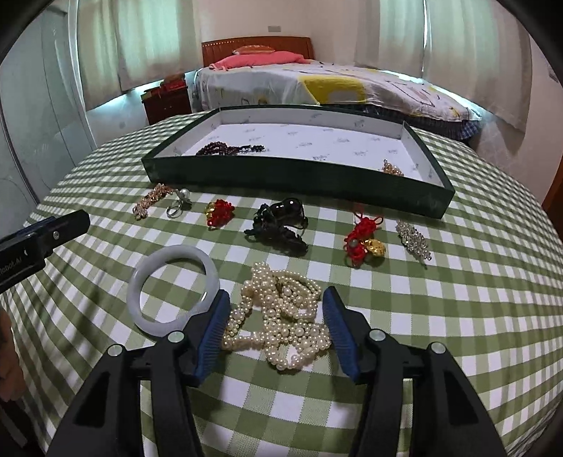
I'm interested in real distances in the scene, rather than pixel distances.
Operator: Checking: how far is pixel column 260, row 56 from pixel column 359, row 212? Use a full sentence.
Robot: The real-world distance between pixel column 260, row 56 and pixel column 359, row 212 is approximately 224.2 cm.
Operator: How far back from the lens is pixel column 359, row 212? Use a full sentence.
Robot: Pixel column 359, row 212 sits 18.1 cm from the camera.
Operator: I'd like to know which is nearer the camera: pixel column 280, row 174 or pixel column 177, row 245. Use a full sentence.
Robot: Checking pixel column 280, row 174 against pixel column 177, row 245, the one with less depth is pixel column 177, row 245.
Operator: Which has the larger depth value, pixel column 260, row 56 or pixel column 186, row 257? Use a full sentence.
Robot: Comparing pixel column 260, row 56 with pixel column 186, row 257, the object at greater depth is pixel column 260, row 56.
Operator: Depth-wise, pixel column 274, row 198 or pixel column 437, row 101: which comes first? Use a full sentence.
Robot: The nearer to the camera, of pixel column 274, row 198 and pixel column 437, row 101, is pixel column 274, row 198.
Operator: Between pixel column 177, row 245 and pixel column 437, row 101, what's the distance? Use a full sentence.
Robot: The vector from pixel column 177, row 245 to pixel column 437, row 101 has a length of 133.5 cm.
